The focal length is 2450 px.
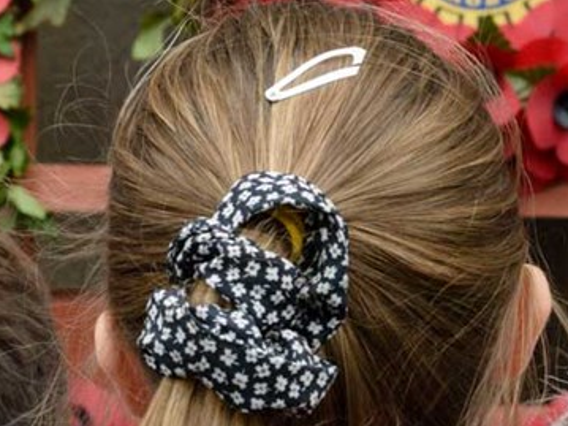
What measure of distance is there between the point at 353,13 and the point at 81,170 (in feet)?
4.02

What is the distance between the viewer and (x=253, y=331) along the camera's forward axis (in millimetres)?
1095

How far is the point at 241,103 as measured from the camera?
1230 millimetres

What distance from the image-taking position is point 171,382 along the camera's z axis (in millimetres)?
1127

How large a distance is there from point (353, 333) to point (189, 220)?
98 millimetres

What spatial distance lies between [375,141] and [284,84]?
59 millimetres

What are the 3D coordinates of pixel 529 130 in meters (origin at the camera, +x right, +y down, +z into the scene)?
(0.25, -0.08, 2.50)

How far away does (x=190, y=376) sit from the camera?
1.12 metres

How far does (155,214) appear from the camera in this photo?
1.23 metres

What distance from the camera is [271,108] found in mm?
1220

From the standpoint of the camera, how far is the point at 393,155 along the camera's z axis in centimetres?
121

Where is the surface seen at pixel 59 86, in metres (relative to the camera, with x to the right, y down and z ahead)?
(-0.28, -0.16, 3.04)

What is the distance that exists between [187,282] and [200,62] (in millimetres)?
177

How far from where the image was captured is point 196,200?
121 cm

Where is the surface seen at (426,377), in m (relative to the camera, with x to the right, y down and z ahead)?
(0.07, 0.08, 1.25)

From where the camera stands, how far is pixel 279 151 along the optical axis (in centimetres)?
120
